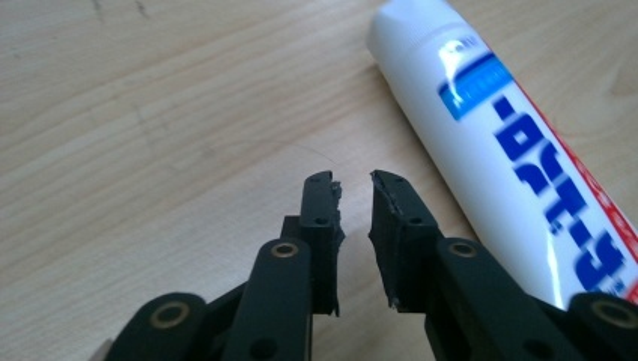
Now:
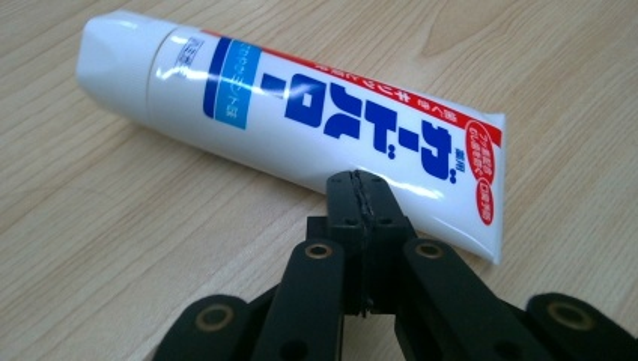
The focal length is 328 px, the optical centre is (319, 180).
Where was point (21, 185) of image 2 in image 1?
[256, 135]
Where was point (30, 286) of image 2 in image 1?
[263, 220]
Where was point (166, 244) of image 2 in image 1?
hidden
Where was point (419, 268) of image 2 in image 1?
on the gripper
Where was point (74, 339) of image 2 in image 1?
hidden
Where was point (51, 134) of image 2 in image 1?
[281, 98]
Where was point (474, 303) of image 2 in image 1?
on the gripper
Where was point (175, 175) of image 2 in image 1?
[387, 153]
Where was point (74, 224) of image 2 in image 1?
[300, 176]
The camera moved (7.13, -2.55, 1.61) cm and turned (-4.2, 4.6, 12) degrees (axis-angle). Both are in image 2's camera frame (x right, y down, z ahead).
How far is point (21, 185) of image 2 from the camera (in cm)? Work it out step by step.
Match in image 1: (256, 135)
Lens distortion: small
Without the rotation = (256, 135) rotated by (4.2, -4.6, -12) degrees = (217, 127)
Parallax in x = 217 - 21 = 196 px
Pixels from centre = 217 - 319 = -102 px
Depth = (focal length * move right - pixels from centre * move ahead) / parallax = (328 * 7.13 - (-102) * 1.61) / 196 = (2338.64 - (-164.22)) / 196 = 2502.86 / 196 = 12.8 cm
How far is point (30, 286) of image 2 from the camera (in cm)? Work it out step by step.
Match in image 1: (263, 220)
Lens distortion: small
Without the rotation = (263, 220) rotated by (4.2, -4.6, -12) degrees = (243, 210)
Parallax in x = 243 - 30 = 213 px
Pixels from centre = 243 - 319 = -76 px
Depth = (focal length * move right - pixels from centre * move ahead) / parallax = (328 * 7.13 - (-76) * 1.61) / 213 = (2338.64 - (-122.36)) / 213 = 2461 / 213 = 11.6 cm
